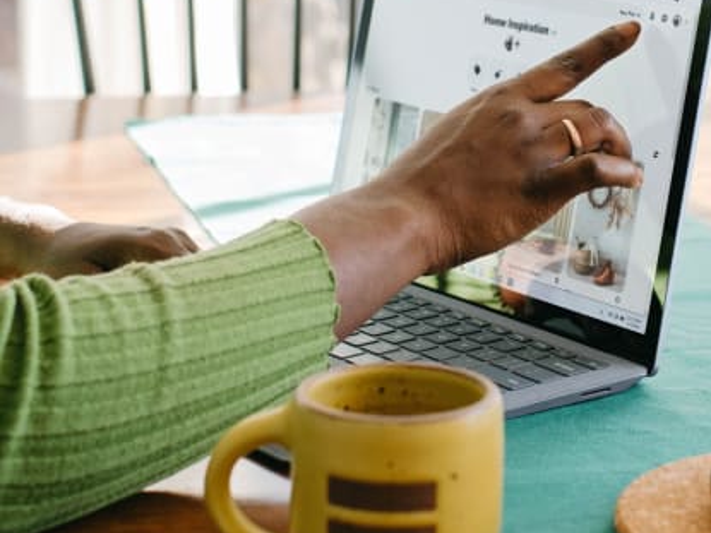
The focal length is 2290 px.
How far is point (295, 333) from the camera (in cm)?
107.5
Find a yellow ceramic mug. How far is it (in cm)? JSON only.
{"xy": [377, 480], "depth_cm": 93.3}
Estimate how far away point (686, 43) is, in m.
1.172
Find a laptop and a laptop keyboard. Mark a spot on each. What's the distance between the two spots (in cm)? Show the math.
Laptop: at (602, 235), depth ≈ 121.3 cm
Laptop keyboard: at (458, 345), depth ≈ 122.9 cm
Offset across the image ≈ 9.6 cm
Depth offset = 122.9 − 121.3 = 1.6 cm
Total distance = √(offset across the image² + depth offset²) = √(9.6² + 1.6²) = 9.7 cm
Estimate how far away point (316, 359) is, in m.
1.089
